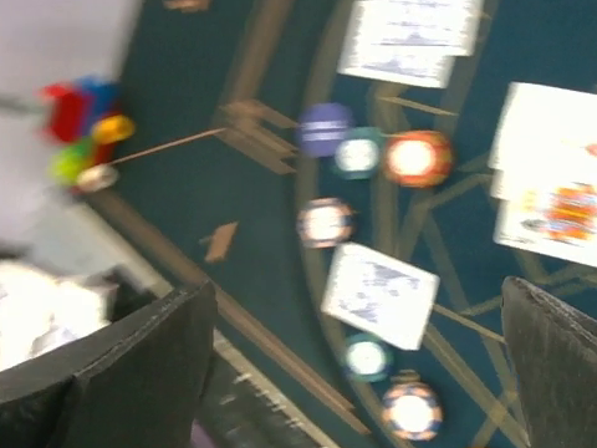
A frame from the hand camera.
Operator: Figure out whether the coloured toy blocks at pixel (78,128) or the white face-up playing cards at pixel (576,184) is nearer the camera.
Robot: The white face-up playing cards.
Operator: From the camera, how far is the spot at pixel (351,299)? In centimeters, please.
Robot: 45.9 cm.
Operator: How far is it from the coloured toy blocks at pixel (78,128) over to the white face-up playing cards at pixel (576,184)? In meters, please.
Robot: 0.538 m.
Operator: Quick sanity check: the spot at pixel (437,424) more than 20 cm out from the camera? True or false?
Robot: True.
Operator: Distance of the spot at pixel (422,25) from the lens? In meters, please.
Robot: 0.416 m.
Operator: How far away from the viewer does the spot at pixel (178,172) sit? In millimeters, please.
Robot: 610 mm.
